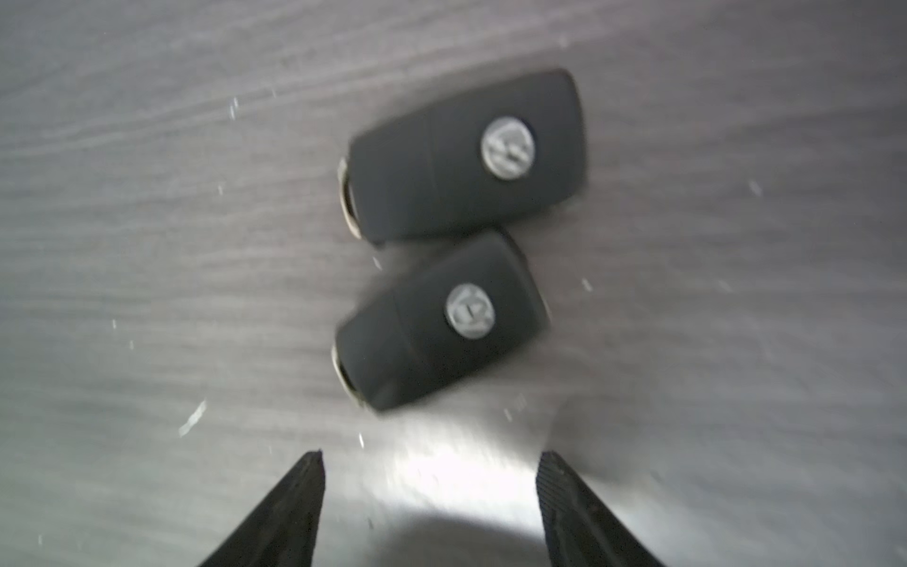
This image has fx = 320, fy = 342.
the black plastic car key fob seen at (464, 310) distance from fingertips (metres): 0.046
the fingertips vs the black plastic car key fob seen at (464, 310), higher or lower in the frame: lower
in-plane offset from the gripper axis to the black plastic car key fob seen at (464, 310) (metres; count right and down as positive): (0.006, -0.044)
